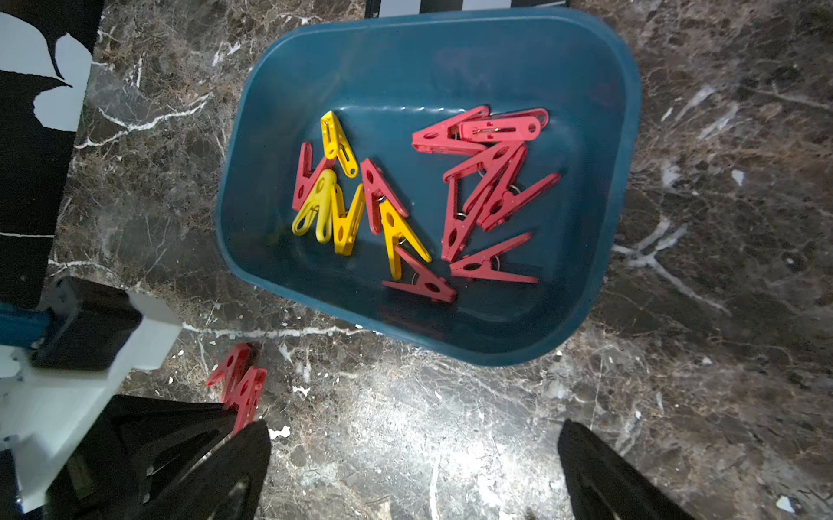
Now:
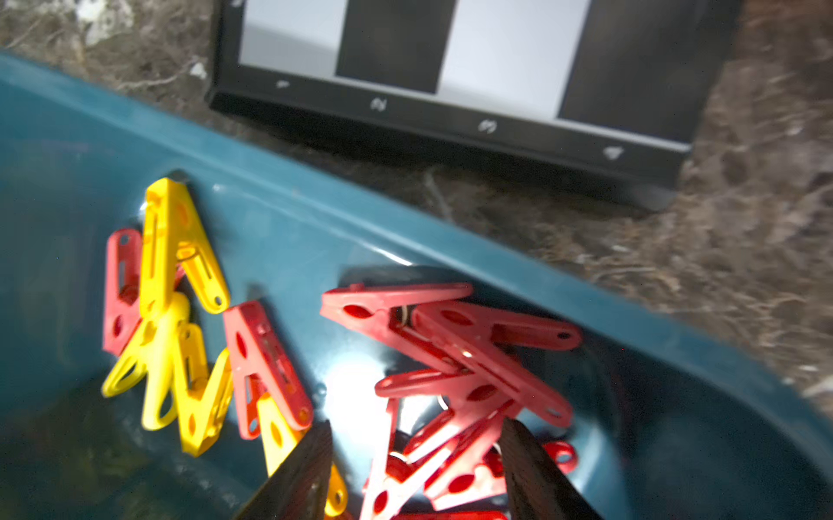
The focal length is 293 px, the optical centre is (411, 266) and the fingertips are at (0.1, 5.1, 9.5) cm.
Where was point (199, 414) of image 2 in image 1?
[345, 226]
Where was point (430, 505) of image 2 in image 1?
[480, 227]
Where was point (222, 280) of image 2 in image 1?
[354, 159]
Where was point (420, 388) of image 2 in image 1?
[467, 165]
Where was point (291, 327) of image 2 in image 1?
[392, 173]
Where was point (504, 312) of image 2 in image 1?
[508, 118]
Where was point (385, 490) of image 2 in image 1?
[454, 228]
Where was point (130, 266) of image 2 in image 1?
[308, 163]
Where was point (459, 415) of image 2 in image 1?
[490, 170]
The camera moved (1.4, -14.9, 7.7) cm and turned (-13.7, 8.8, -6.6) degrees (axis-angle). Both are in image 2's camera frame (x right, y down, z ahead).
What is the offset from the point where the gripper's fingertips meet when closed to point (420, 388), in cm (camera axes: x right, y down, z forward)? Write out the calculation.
Match in image 1: (467, 165)
Lens distortion: small
With the camera's turn undone = (467, 165) rotated by (13.7, -8.8, 6.6) degrees = (442, 87)
Disparity in y = 87 - 388 = -301 px
Pixels from centre = 87 - 266 = -179 px
Depth = (focal length × move down - pixels from centre × move ahead) / disparity = (293 × (-14.9) - (-179) × 7.7) / (-301) = (-4365.7 - (-1378.3)) / (-301) = -2987.4 / (-301) = 9.9 cm
Right of the camera ≈ 0.3 cm
Down from the camera ≈ 3.8 cm
Offset = (right, down, depth) - fingertips = (0.3, 3.8, 9.9) - (0.1, 5.1, 9.5) = (0.2, -1.3, 0.4) cm
Would the fingertips close on that exact spot? maybe
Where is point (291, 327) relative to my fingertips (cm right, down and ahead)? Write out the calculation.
Match in image 1: (392, 173)
Lens distortion: small
With the camera's turn undone = (392, 173) rotated by (13.7, -8.8, 6.6) degrees = (358, 80)
Disparity in y = 80 - 327 = -247 px
Pixels from centre = 80 - 266 = -186 px
Depth = (focal length × move down - pixels from centre × move ahead) / disparity = (293 × (-14.9) - (-186) × 7.7) / (-247) = (-4365.7 - (-1432.2)) / (-247) = -2933.5 / (-247) = 11.9 cm
Right of the camera ≈ -4.9 cm
Down from the camera ≈ 2.3 cm
Offset = (right, down, depth) - fingertips = (-4.9, 2.3, 11.9) - (0.1, 5.1, 9.5) = (-5.0, -2.8, 2.4) cm
Would the fingertips close on that exact spot? no
